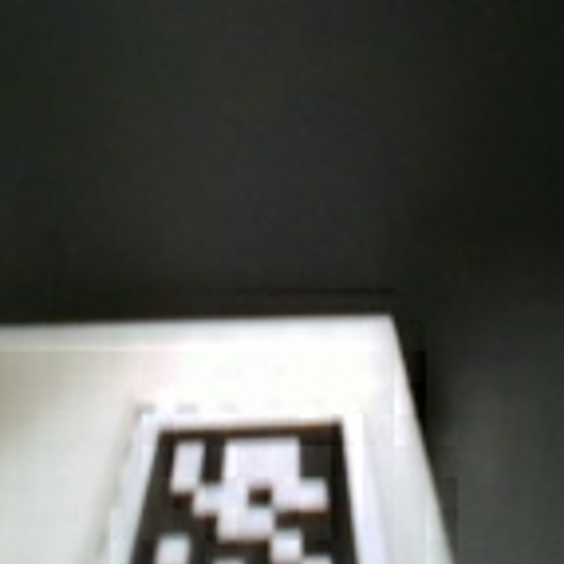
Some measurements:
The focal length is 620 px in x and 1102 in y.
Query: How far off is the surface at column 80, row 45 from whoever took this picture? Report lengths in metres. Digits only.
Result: 0.082
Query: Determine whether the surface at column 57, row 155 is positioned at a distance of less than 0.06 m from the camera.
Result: No.
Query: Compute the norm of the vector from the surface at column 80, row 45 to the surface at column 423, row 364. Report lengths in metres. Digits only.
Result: 0.052
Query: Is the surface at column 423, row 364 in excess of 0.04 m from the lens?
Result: Yes.
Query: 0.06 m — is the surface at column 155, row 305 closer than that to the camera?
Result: No.
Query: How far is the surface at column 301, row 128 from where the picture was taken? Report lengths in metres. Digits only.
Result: 0.083
